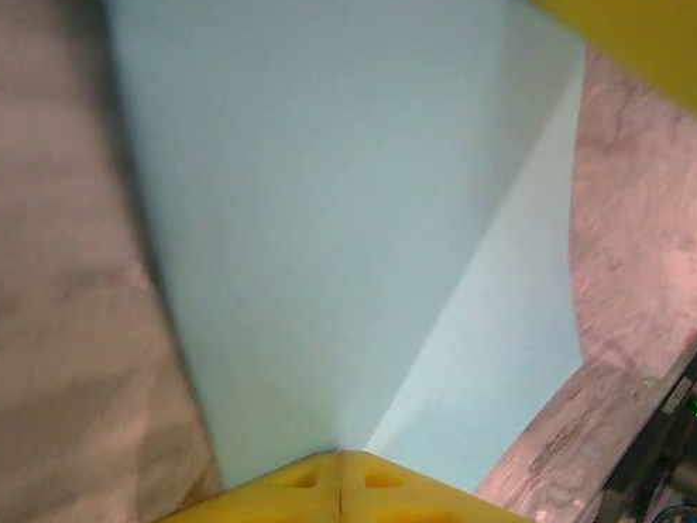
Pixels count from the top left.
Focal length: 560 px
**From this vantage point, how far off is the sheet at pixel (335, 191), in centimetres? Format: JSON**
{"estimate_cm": 7.3}

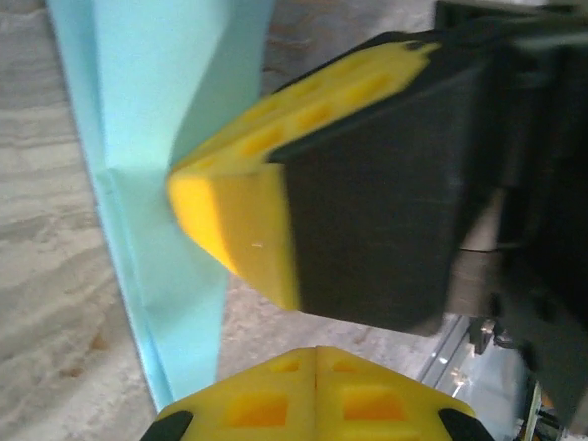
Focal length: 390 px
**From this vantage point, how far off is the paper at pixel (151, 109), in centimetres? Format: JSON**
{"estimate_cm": 9.2}

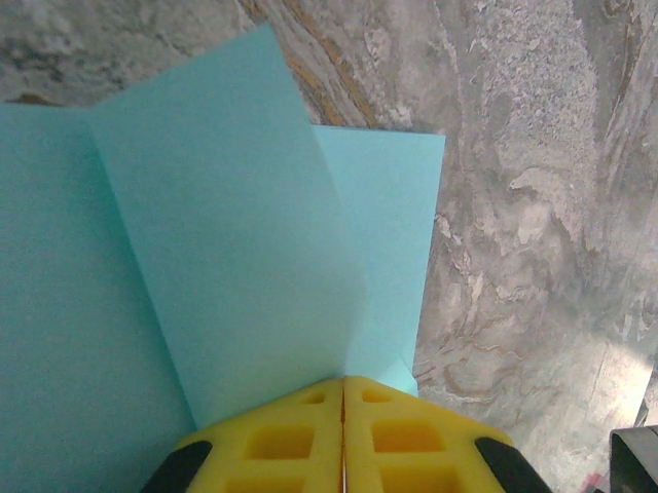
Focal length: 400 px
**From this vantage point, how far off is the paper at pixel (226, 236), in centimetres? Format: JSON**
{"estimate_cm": 6.1}

